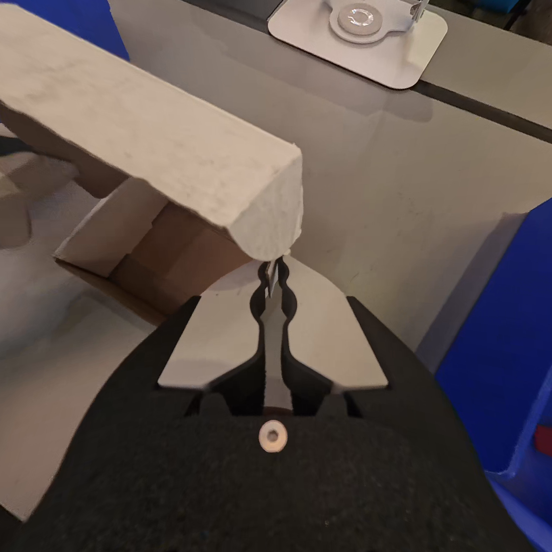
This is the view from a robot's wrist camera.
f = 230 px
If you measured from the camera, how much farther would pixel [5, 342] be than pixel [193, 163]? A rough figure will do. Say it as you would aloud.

fourteen centimetres

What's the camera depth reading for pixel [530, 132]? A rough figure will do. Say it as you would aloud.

twenty-nine centimetres

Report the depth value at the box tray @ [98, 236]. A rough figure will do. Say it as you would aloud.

twenty centimetres

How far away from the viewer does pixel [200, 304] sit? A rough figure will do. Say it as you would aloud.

nine centimetres

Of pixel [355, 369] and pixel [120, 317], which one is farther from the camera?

pixel [120, 317]

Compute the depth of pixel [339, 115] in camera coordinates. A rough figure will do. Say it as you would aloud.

twenty-nine centimetres

